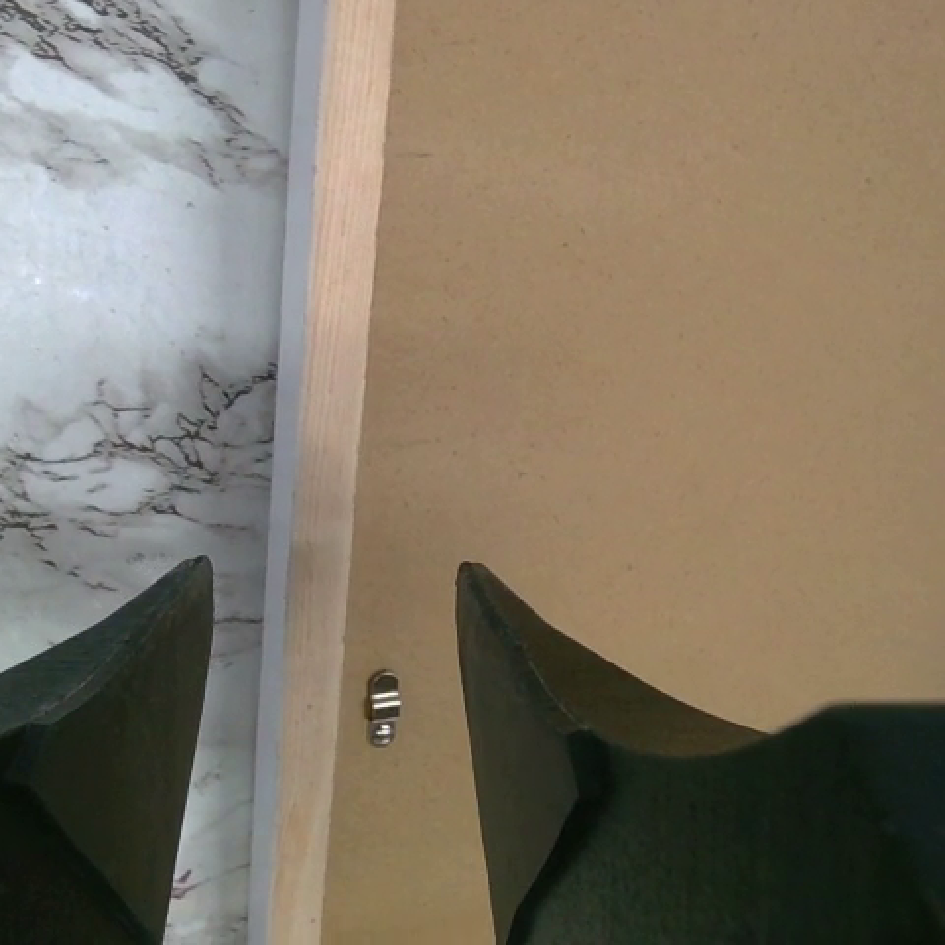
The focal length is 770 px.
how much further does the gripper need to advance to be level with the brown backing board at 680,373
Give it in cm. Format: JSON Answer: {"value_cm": 7.7}
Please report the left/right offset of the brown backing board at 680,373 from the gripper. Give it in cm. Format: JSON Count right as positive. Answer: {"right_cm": 9.2}
